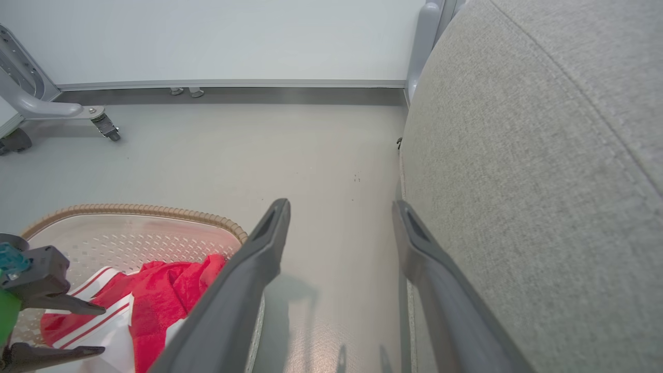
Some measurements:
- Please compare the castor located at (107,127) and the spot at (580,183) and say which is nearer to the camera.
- Closer: the spot at (580,183)
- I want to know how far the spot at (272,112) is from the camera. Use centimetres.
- About 65.3 centimetres.
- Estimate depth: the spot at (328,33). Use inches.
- Close to 20.8 inches.
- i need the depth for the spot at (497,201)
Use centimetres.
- I'd estimate 13.2 centimetres.
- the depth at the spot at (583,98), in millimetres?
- Around 115 millimetres.
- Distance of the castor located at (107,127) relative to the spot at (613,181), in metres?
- Roughly 0.798 metres in a straight line.
